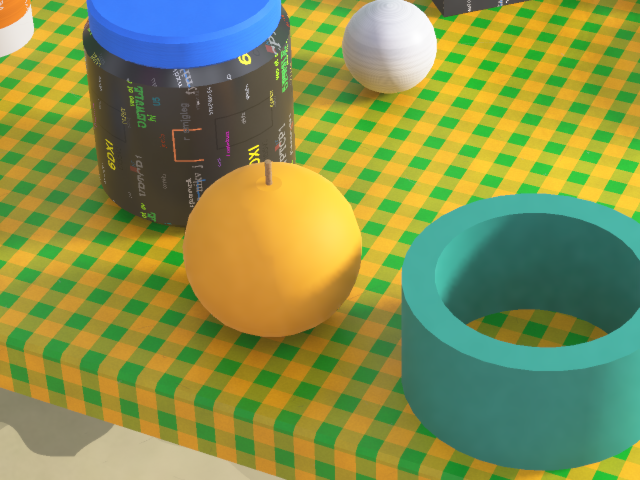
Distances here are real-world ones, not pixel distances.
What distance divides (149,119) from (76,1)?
0.203 m

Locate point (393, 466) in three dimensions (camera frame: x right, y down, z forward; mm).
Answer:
(26, 82, 677)

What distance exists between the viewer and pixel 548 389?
0.645 m

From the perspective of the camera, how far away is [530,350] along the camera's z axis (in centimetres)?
64.8

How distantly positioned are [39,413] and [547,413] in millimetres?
1241

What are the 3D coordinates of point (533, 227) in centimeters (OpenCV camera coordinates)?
(8.1, -0.5, 71.2)

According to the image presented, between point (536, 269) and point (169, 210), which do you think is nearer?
point (536, 269)

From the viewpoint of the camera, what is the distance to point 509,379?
0.644 m

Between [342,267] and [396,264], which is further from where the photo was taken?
[396,264]

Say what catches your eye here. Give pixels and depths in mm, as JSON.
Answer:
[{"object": "ball", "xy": [389, 46], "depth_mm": 828}]

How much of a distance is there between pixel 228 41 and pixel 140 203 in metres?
0.086

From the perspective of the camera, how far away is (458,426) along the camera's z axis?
2.199ft

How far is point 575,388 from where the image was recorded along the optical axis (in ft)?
2.117

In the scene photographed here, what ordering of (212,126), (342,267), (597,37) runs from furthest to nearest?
(597,37) > (212,126) > (342,267)

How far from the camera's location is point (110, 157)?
2.537ft

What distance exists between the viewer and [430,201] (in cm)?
79.4

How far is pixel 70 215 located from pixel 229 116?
92 millimetres

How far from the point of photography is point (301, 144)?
828 mm
